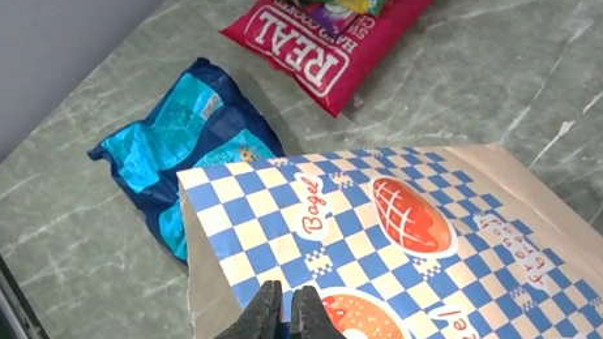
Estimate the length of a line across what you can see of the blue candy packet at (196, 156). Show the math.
Real size ≈ 16.5 cm
Opposite edges: (137, 207), (255, 107)
Size in pixels = √((255 - 137)² + (207 - 107)²) = 155 px
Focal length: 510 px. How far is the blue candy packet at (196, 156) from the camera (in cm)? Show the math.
Distance from the camera = focal length · real size / size in pixels = 510 · 16.5 / 155 = 54.3 cm
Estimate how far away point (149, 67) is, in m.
0.656
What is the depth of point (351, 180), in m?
0.254
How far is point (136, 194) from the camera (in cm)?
54.6
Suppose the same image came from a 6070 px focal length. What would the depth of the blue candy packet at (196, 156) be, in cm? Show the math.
Distance from the camera = focal length · real size / size in pixels = 6070 · 16.5 / 155 = 646.2 cm
